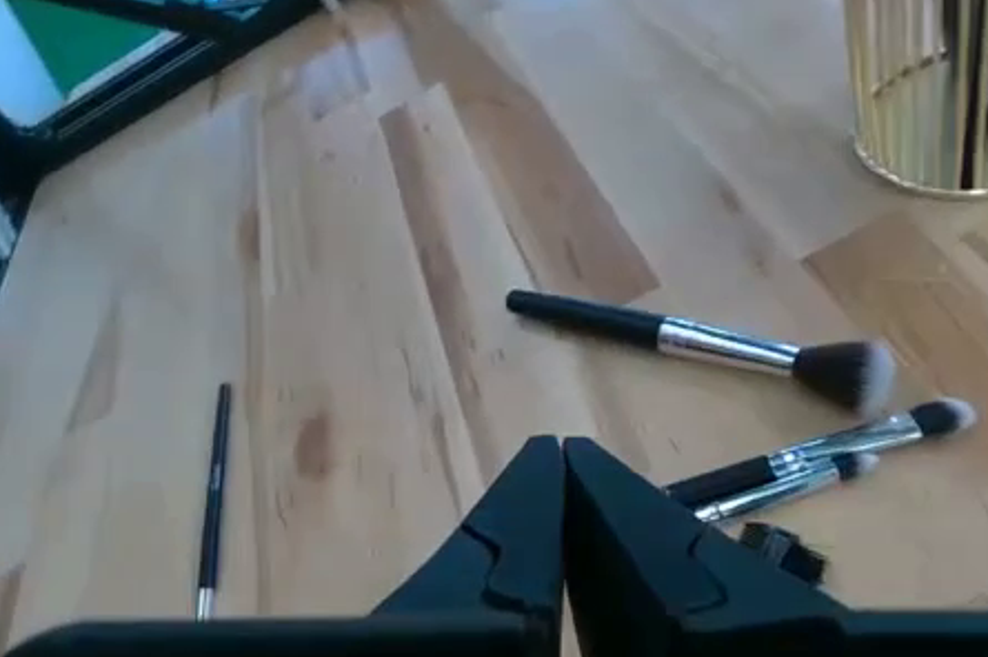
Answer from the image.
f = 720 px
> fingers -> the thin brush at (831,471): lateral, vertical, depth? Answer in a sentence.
The fingertips will meet the thin brush at (831,471) after a gripper-frame move of 8 centimeters right, 5 centimeters down and 8 centimeters forward.
